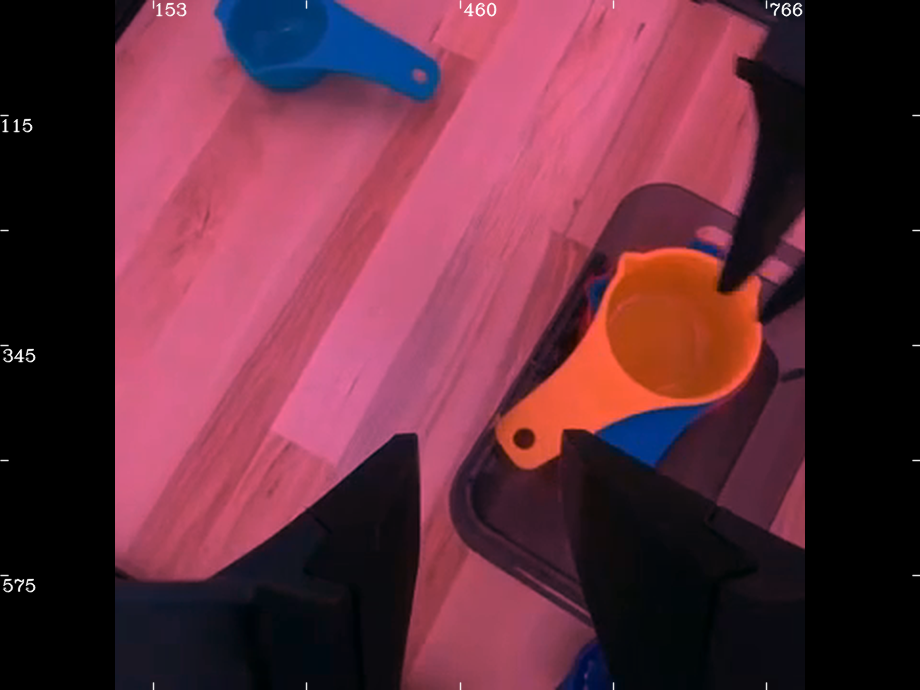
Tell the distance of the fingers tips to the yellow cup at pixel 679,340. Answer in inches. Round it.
11
